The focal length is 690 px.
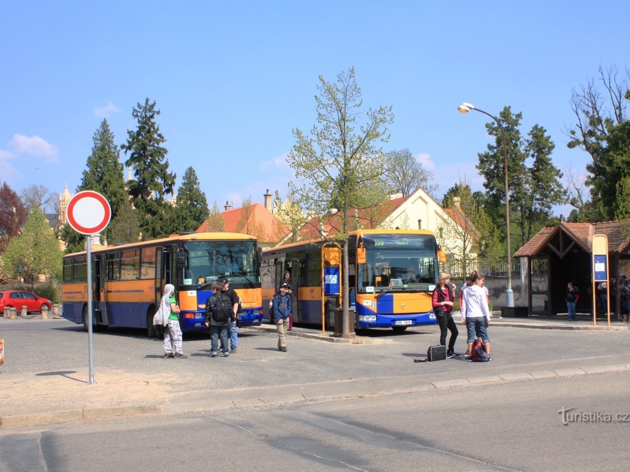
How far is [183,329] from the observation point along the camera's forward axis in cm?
1965

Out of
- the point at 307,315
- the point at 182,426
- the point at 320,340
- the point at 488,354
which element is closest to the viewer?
the point at 182,426

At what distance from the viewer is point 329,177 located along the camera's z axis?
19.2 meters

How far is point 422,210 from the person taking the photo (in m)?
65.3

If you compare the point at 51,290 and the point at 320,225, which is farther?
the point at 51,290

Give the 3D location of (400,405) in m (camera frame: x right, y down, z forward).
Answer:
(1.19, 2.35, 9.53)

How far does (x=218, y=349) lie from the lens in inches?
665

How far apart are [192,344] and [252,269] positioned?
9.57 feet

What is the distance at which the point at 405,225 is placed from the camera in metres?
55.2

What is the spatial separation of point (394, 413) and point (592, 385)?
12.2 feet

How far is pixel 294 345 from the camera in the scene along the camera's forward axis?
18082mm

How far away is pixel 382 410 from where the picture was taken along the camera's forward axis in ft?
29.9

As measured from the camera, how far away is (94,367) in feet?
46.3

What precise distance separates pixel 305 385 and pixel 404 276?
9.38 meters

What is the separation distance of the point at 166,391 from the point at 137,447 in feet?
12.4

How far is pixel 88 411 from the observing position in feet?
30.9

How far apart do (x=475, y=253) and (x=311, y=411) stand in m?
41.8

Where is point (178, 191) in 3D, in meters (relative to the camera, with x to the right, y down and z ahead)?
(-15.28, -5.01, 77.60)

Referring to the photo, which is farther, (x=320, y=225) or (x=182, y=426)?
(x=320, y=225)

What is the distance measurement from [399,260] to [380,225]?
5169mm

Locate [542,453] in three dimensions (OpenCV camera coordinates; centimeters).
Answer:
(214, 205, 642)

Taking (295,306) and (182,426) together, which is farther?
(295,306)

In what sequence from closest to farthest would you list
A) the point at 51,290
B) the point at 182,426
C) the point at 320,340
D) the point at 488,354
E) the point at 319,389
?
the point at 182,426, the point at 319,389, the point at 488,354, the point at 320,340, the point at 51,290
